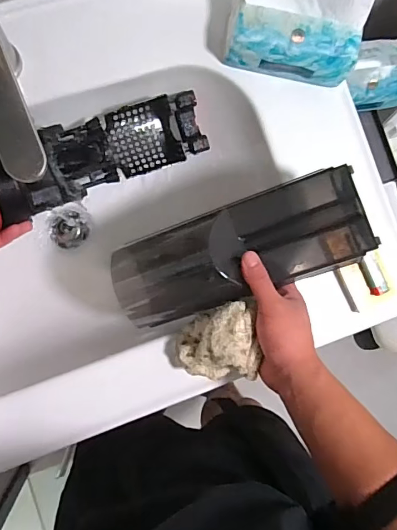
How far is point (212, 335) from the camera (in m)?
0.428
